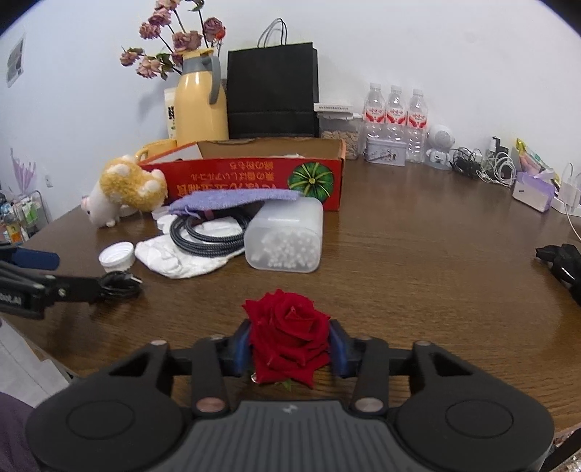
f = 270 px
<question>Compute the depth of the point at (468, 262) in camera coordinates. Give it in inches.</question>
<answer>Its depth is about 9.7 in.</answer>
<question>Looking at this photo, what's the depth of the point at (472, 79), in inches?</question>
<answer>Estimated at 21.0 in.</answer>
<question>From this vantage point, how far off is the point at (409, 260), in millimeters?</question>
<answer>Somewhere near 251 mm.</answer>
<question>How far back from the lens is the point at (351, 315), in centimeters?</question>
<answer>I'd estimate 19.1 cm.</answer>
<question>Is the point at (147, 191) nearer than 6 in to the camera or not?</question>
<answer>no</answer>
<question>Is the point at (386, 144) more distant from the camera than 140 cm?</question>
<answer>no</answer>
